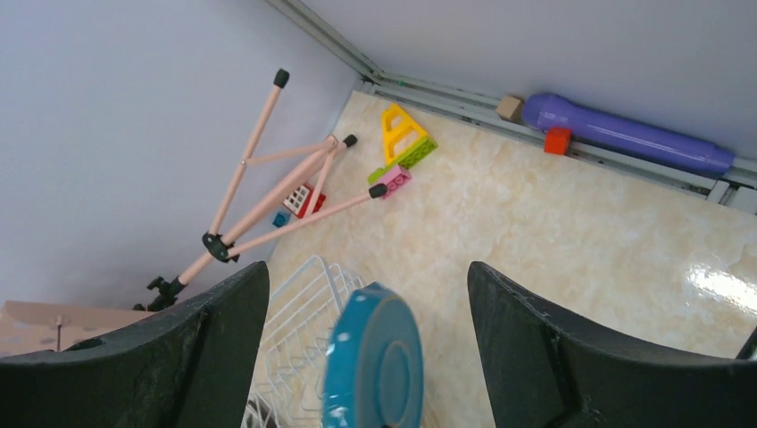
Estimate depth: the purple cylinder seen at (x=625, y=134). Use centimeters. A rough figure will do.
46 cm
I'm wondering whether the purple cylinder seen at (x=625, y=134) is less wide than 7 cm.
yes
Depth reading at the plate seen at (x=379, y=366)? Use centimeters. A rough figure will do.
34 cm
